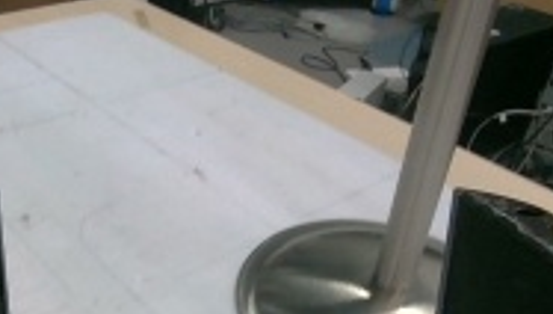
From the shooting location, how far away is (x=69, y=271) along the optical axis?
324 mm

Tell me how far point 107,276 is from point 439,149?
0.560ft

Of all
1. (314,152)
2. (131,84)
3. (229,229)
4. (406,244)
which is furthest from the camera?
(131,84)

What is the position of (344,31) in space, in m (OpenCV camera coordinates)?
(0.252, -0.490, 2.673)

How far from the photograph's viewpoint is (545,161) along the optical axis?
1755mm

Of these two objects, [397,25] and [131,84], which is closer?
[131,84]

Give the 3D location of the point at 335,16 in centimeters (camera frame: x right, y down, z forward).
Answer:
(22.8, -57.7, 280.9)

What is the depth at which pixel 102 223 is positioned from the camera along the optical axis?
36.3 centimetres

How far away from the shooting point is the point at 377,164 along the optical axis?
0.459 meters

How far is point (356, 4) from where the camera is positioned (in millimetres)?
2967

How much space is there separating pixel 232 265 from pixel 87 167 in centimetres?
13.2

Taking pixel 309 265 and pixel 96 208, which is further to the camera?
pixel 96 208

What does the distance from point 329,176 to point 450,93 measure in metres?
0.175

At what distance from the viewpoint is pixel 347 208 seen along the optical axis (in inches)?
16.06

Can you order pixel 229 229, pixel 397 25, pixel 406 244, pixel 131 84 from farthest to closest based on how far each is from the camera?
pixel 397 25 > pixel 131 84 > pixel 229 229 > pixel 406 244

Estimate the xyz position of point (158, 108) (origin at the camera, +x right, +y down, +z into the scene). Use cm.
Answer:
(-9.3, -3.8, 50.0)

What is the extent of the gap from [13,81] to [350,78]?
167.7 cm

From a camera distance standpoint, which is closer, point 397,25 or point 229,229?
point 229,229

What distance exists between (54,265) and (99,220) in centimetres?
4.5

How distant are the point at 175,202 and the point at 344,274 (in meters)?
0.113

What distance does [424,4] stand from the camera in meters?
3.079

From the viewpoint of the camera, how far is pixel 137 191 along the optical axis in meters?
0.396

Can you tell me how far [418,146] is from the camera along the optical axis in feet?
0.935
